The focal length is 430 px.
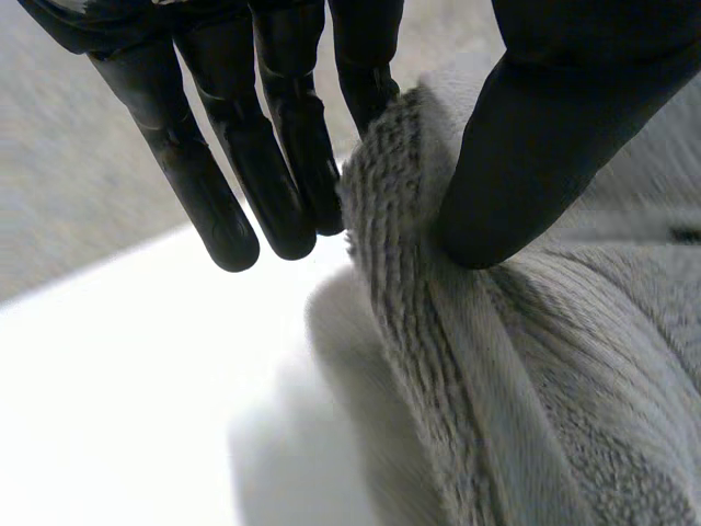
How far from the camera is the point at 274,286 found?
34.9cm

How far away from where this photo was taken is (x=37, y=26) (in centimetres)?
52.4

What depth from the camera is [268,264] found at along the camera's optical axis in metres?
0.393

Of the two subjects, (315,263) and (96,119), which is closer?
(315,263)

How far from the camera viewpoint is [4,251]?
0.577m

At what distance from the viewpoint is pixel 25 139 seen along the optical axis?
0.551m

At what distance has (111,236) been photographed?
624 mm

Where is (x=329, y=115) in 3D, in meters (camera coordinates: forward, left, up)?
(0.700, 0.037, 0.247)

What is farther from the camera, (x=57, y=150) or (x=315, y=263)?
(x=57, y=150)

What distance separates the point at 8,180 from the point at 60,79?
0.487 feet

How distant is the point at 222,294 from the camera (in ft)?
1.211

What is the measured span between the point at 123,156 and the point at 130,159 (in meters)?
0.010

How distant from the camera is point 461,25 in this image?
0.745m

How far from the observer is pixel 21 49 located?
52.4cm

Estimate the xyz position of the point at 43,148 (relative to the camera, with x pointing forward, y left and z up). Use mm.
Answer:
(561, 406, 156)

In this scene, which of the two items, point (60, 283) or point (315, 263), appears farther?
point (60, 283)

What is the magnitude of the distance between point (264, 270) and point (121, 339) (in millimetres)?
131

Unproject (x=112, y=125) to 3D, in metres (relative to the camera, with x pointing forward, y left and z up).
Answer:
(0.584, 0.328, 0.194)

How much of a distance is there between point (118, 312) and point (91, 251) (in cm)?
26.7

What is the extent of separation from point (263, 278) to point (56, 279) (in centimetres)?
42.2

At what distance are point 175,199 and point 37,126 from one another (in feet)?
0.618
